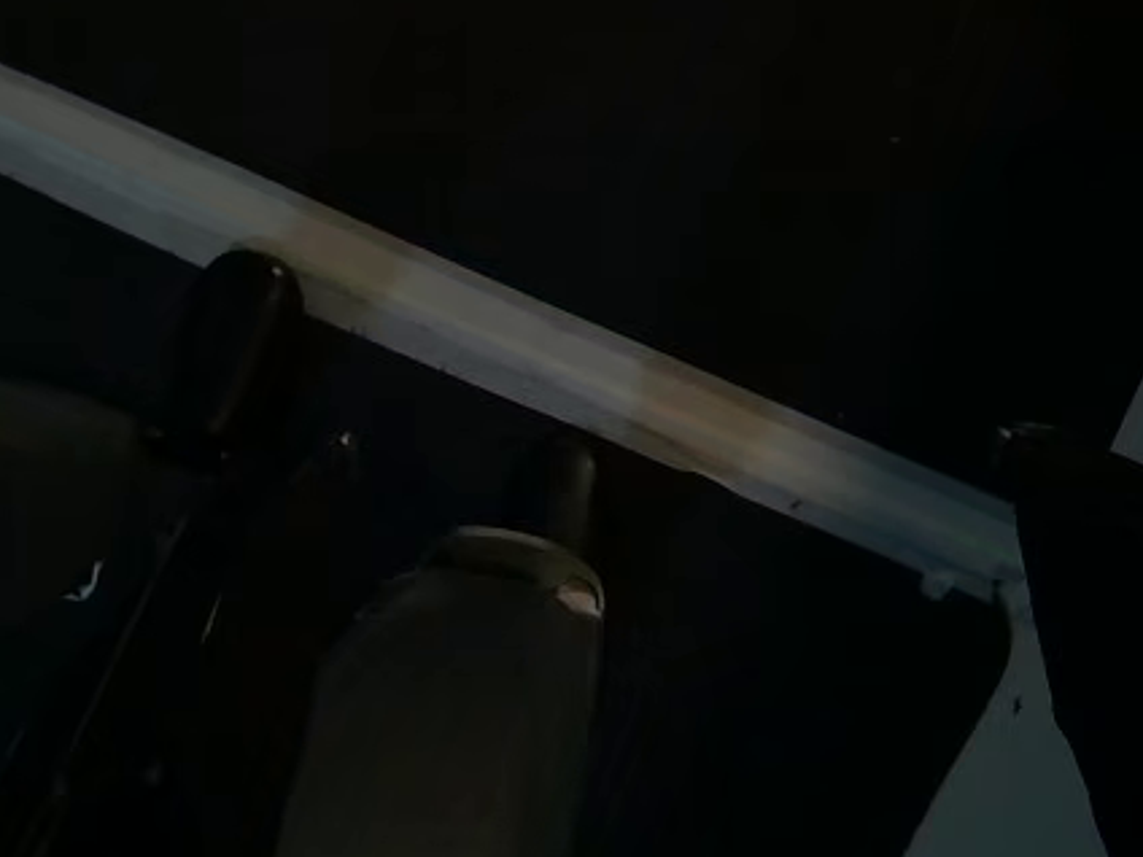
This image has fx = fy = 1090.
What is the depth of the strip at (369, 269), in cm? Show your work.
True size ≈ 6.1 cm
Edge pixels: (345, 326), (385, 235)
Apparent size = √((385 - 345)² + (326 - 235)²) = 99 px
Depth = focal length · true size / apparent size = 1090 · 6.1 / 99 = 67.2 cm
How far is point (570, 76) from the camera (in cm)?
66.4
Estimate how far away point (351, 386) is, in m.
0.66
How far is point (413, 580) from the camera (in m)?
0.27
